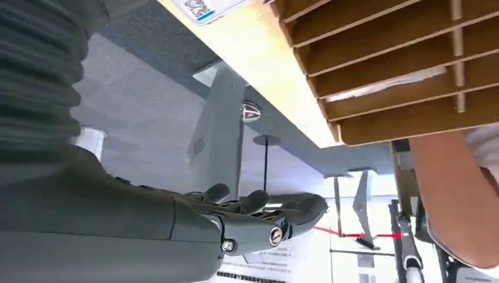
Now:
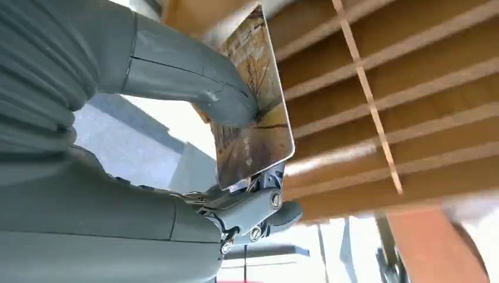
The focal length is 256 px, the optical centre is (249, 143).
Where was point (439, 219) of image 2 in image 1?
[471, 163]
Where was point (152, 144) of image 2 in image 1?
[177, 88]
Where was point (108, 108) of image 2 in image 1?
[134, 49]
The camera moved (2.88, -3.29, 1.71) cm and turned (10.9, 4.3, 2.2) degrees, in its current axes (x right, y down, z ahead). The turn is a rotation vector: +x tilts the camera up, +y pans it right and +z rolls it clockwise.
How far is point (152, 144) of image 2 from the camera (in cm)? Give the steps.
Same point in image 1: (177, 88)
Lens distortion: small
Without the rotation = (177, 88) rotated by (-10.9, -4.3, -2.2) degrees = (156, 140)
Shift in x = 156 - 152 = 4 px, too small to triangulate
Estimated depth ≈ 185.6 cm
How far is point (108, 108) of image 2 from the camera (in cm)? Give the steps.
Same point in image 1: (134, 49)
Lens distortion: small
Without the rotation = (134, 49) rotated by (-10.9, -4.3, -2.2) degrees = (114, 104)
Shift in x = 114 - 108 = 6 px, too small to triangulate
Estimated depth ≈ 150.9 cm
